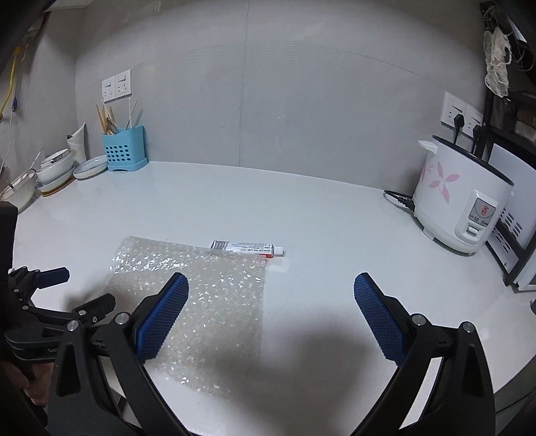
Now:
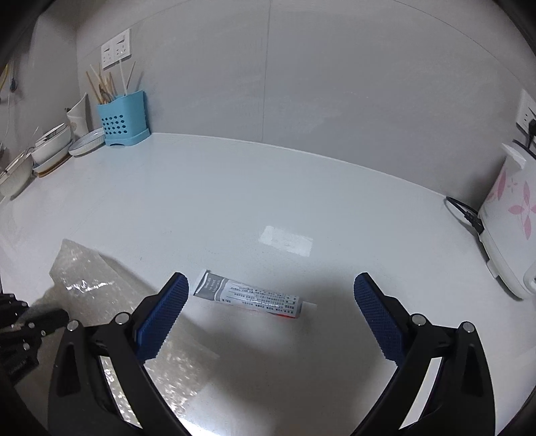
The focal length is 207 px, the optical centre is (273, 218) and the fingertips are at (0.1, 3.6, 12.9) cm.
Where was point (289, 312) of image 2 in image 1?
[267, 251]
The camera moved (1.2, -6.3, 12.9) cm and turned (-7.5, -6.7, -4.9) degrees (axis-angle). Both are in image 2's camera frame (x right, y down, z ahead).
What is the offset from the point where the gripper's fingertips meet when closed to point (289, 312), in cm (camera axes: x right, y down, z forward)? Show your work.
Same point in image 1: (267, 251)
Lens distortion: small
With the camera's turn undone = (267, 251) rotated by (7.5, 6.7, 4.9) degrees = (290, 224)
Disparity in y = 224 - 312 = -88 px
Pixels from centre = 224 - 218 = 6 px
Depth = (focal length · move down - pixels from centre · move ahead) / disparity = (207 · (-6.3) - 6 · 12.9) / (-88) = (-1304.1 - 77.4) / (-88) = -1381.5 / (-88) = 15.7 cm
Right of the camera ≈ 1.3 cm
Down from the camera ≈ 7.6 cm
Offset = (right, down, depth) - fingertips = (1.3, 7.6, 15.7) - (0.1, 3.6, 12.9) = (1.2, 4.0, 2.8) cm
Between the fingers? no
